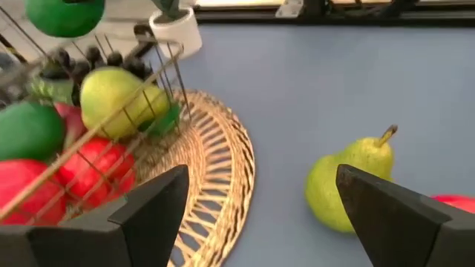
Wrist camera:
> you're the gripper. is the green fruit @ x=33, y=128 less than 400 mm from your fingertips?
Yes.
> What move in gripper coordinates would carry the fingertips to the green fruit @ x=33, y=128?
227 mm left; 23 mm down; 140 mm forward.
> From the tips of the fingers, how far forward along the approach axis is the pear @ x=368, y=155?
78 mm.
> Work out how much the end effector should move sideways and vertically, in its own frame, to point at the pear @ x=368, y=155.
93 mm right; 25 mm down.
